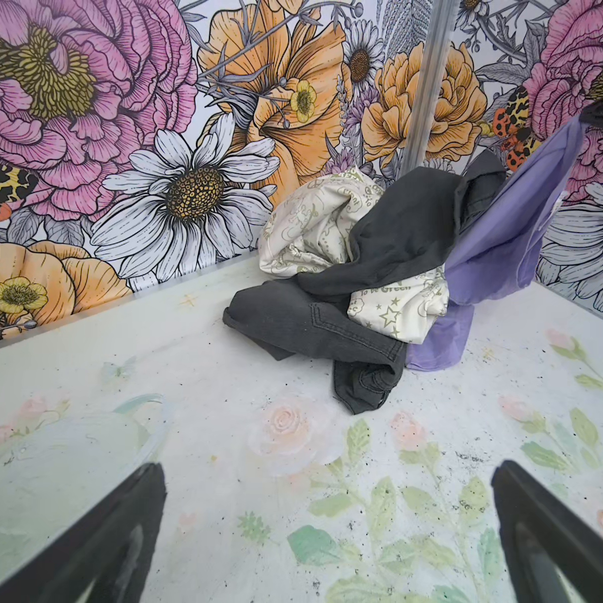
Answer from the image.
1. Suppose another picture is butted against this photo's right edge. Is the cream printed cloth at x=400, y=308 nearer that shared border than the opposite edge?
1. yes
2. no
1
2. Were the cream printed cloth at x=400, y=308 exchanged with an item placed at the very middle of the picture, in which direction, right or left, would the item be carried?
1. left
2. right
2
